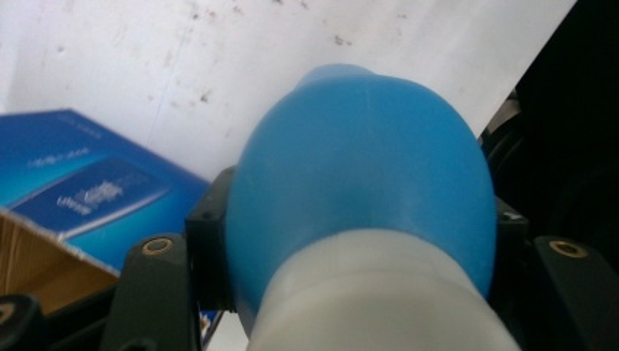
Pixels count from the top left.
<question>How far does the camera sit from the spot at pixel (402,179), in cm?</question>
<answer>6.6 cm</answer>
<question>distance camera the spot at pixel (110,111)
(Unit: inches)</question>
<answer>13.1 in</answer>
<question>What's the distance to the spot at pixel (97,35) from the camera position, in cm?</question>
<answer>31.0 cm</answer>
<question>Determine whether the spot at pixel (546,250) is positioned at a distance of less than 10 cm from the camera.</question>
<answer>Yes</answer>
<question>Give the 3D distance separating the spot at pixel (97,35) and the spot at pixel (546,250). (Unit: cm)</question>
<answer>38.7 cm</answer>
